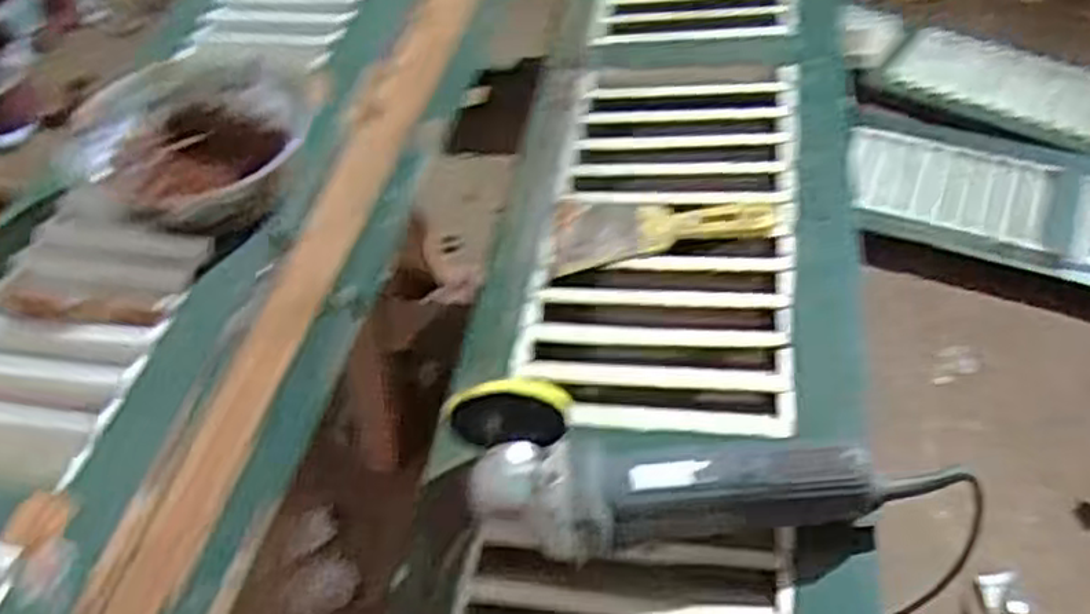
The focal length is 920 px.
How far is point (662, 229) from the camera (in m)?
0.831
